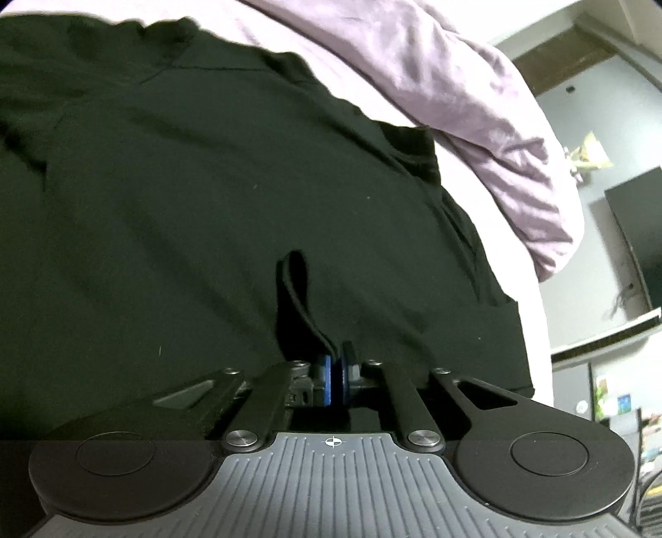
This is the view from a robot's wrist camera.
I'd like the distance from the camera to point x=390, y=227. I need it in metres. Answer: Approximately 0.245 m.
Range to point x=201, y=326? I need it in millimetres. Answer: Point x=201, y=326 sits about 125 mm away.
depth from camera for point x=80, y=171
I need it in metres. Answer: Looks like 0.104 m.
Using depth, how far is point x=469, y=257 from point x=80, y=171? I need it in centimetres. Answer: It comes to 35.4 cm.
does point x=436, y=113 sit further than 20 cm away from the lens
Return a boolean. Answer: True
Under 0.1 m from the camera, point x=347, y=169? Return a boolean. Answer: False
